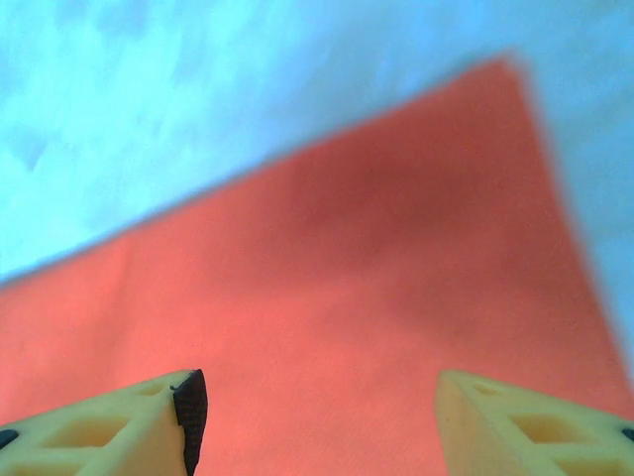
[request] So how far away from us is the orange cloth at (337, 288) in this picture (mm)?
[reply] 145 millimeters
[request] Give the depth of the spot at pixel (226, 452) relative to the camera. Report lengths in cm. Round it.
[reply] 16 centimeters
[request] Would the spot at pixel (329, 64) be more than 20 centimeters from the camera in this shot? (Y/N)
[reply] N
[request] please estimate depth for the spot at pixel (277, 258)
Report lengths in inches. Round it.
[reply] 6 inches
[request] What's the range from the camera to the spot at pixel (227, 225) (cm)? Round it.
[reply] 16 centimeters
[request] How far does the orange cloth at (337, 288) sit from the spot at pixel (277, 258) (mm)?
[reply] 27 millimeters
